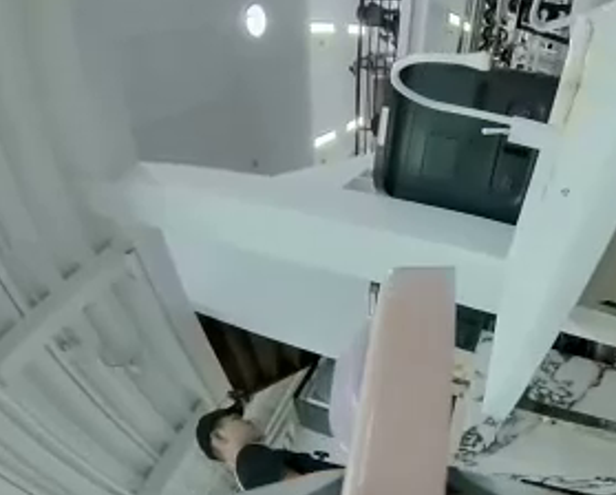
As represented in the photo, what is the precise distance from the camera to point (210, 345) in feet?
9.054

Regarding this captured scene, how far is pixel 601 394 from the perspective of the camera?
2.426 ft

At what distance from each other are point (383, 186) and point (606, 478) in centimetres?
123.4

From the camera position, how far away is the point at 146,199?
5.360ft

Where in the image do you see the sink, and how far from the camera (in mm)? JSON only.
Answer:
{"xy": [466, 155], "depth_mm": 1076}

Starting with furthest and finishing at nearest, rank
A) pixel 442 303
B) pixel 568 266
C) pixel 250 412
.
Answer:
pixel 250 412 → pixel 568 266 → pixel 442 303

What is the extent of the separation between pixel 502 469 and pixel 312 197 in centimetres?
108.7

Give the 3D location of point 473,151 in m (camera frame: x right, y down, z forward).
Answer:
(0.549, -0.354, 1.059)

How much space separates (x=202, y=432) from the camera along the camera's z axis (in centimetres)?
113.9

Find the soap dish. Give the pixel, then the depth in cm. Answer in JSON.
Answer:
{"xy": [398, 409], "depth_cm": 8.2}

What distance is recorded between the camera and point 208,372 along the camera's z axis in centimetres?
271.4

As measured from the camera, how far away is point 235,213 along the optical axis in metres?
1.347

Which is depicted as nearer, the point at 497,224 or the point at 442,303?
the point at 442,303

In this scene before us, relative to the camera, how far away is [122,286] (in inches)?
87.00

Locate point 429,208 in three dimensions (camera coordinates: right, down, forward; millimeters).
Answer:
(420, -148, 1137)

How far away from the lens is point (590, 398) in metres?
0.736

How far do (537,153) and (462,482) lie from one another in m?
1.183

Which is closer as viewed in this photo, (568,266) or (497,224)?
(568,266)

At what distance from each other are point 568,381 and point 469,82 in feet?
3.520
